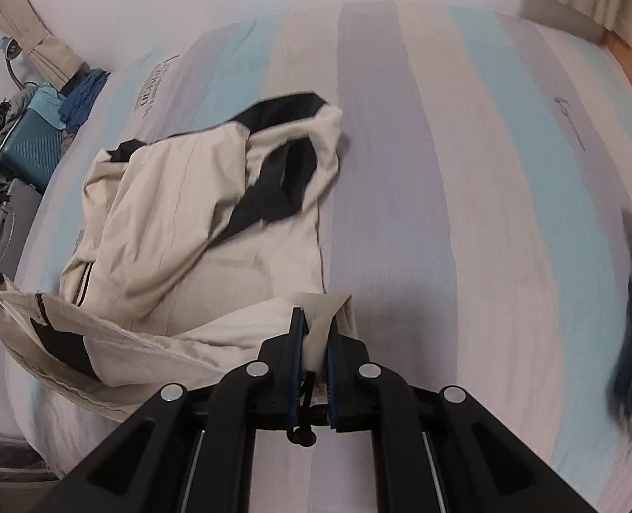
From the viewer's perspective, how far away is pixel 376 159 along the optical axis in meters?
0.33

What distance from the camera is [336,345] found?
0.10 m

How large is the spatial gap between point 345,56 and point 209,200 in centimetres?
39.1

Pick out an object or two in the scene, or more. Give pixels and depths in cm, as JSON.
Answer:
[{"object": "jacket", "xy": [175, 236], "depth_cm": 31.4}]

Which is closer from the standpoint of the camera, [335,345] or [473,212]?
[335,345]

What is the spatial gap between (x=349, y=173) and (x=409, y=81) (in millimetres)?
231

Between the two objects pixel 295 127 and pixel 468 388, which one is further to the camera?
pixel 295 127

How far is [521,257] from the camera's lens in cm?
25.6

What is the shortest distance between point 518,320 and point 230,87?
2.041 feet

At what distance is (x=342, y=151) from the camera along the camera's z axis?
34.7cm

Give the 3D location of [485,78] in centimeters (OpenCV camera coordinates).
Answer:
(31.7, -32.9, 35.1)

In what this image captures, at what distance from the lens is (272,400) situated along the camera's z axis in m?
0.07

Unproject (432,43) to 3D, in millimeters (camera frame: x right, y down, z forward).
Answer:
(244, -437, 395)

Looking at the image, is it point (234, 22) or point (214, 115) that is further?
point (234, 22)

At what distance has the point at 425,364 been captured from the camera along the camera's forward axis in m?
0.24

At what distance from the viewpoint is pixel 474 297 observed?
25.7 centimetres

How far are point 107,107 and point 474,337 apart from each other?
1.08m

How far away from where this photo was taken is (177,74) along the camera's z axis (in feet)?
1.73
